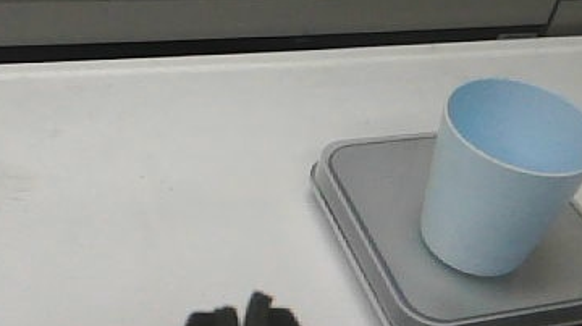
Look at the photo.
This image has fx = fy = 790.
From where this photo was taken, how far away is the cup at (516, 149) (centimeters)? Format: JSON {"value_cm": 42.0}
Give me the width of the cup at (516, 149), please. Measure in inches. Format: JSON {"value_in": 2.6}
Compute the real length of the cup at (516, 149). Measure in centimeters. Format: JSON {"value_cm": 10.0}
